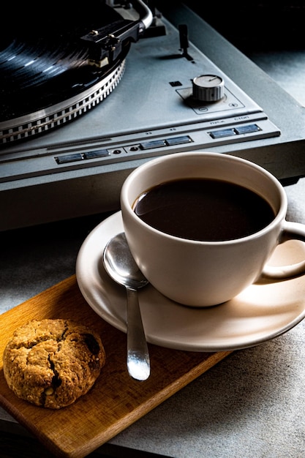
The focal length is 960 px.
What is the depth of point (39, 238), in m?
0.732
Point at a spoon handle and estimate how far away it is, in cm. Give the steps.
Position in the image: (136, 339)
Endpoints: (131, 288), (140, 380)
Span in pixels = √((140 - 131)² + (380 - 288)²) = 92 px
True span ≈ 5.6 cm
Depth = focal length · true span / span in pixels = 960 · 5.6 / 92 = 58.4 cm
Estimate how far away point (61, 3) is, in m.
0.861
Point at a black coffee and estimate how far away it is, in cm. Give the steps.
Position in the image: (204, 209)
Endpoints: (135, 205), (274, 215)
Span in pixels = √((274 - 135)² + (215 - 205)²) = 139 px
True span ≈ 8.9 cm
Depth = focal length · true span / span in pixels = 960 · 8.9 / 139 = 61.5 cm
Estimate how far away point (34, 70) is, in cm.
74.8
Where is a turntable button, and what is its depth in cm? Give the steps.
Position in the image: (69, 158)
Endpoints: (55, 160), (82, 156)
Span in pixels = √((82 - 55)² + (160 - 156)²) = 27 px
True span ≈ 2.0 cm
Depth = focal length · true span / span in pixels = 960 · 2.0 / 27 = 71.1 cm
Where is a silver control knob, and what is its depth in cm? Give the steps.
Position in the image: (208, 88)
Endpoints: (193, 87), (224, 88)
Span in pixels = √((224 - 193)² + (88 - 87)²) = 31 px
True span ≈ 2.5 cm
Depth = focal length · true span / span in pixels = 960 · 2.5 / 31 = 77.4 cm
